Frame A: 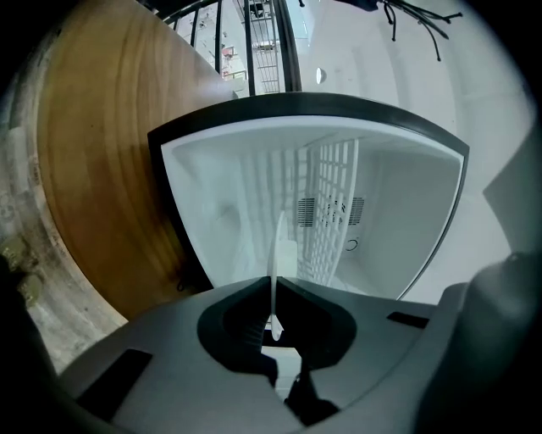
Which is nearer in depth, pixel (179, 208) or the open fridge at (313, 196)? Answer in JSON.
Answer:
{"estimate": "pixel (179, 208)"}
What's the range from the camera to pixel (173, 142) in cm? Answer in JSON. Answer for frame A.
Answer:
{"estimate_cm": 10.1}
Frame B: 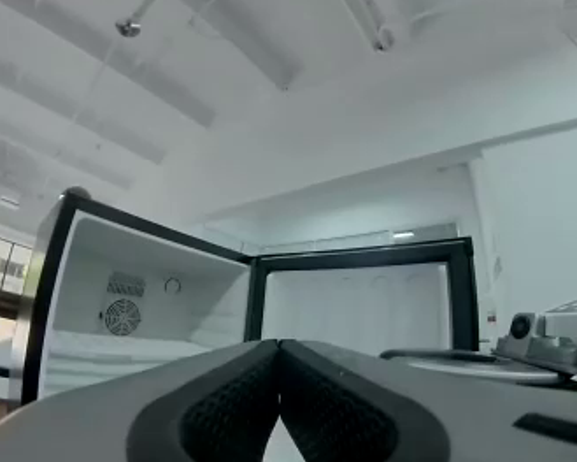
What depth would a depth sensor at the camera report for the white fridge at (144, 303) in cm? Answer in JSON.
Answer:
{"estimate_cm": 65.2}
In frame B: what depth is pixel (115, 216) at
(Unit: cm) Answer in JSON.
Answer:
{"estimate_cm": 43.2}
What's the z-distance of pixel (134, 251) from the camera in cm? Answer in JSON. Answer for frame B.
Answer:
{"estimate_cm": 54.5}
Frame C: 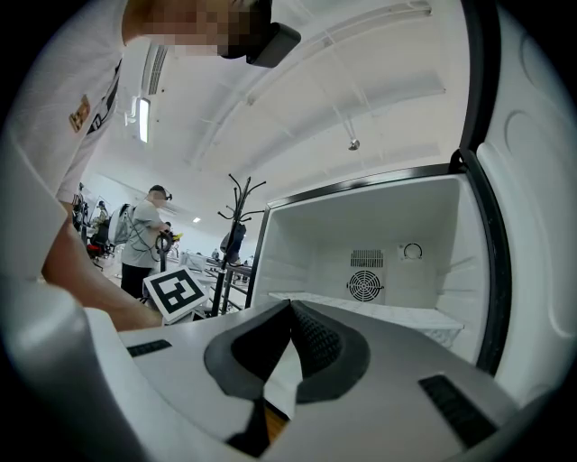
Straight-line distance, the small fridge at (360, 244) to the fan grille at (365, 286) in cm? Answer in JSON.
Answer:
{"estimate_cm": 12.0}
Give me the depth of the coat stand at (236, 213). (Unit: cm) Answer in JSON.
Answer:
{"estimate_cm": 119.6}
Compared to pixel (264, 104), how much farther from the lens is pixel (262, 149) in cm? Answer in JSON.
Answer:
{"estimate_cm": 98.5}
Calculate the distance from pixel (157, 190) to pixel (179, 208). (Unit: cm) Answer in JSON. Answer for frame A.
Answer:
{"estimate_cm": 5.6}
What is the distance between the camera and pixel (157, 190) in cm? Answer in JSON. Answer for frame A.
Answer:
{"estimate_cm": 13.9}
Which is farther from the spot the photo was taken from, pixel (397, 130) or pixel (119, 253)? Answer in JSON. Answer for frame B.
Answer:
{"estimate": "pixel (397, 130)"}
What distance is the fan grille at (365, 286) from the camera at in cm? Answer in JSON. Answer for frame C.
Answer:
{"estimate_cm": 33.4}
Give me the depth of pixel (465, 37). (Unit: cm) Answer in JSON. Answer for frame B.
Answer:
{"estimate_cm": 205.0}
